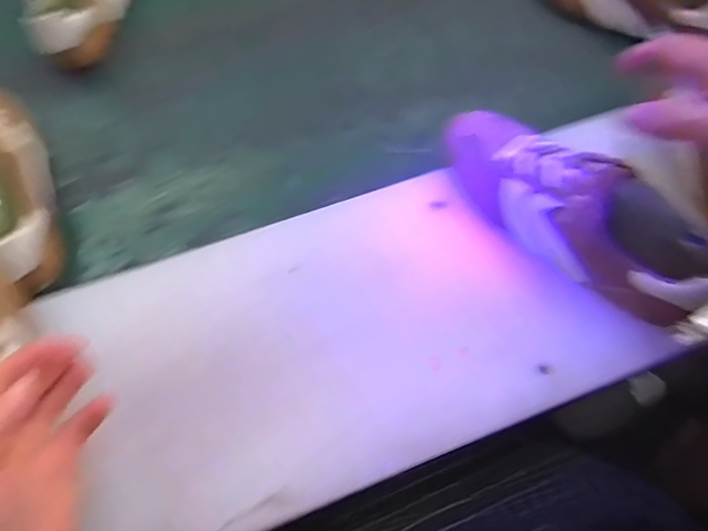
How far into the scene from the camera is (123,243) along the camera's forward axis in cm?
56.7

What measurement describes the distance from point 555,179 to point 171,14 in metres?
0.60

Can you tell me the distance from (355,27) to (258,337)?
43.7 cm

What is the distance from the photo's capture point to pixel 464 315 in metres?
0.48

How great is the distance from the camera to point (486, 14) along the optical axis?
87.8cm

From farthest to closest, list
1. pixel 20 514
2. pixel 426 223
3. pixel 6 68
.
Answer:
pixel 6 68 > pixel 426 223 > pixel 20 514

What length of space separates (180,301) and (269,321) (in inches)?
3.17

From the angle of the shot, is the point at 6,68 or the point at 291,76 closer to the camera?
the point at 291,76

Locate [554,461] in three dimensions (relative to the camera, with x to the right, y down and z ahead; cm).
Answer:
(20.1, 19.5, 55.2)

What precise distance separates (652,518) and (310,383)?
0.32 m

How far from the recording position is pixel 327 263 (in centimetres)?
49.8

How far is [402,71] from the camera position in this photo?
0.69 meters

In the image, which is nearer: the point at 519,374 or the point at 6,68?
the point at 519,374

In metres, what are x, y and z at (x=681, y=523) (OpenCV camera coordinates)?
(0.289, 0.226, 0.489)

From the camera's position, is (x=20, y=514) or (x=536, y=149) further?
(x=536, y=149)

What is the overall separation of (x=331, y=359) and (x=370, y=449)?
0.08 metres

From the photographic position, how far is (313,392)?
1.622ft

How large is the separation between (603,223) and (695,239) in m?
0.07

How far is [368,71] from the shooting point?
2.339 feet

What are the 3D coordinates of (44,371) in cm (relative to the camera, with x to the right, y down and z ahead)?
(-18.7, 6.4, 33.4)

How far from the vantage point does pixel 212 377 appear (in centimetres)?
48.1

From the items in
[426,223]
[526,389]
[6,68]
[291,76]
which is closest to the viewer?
[526,389]

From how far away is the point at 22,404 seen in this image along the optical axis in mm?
291
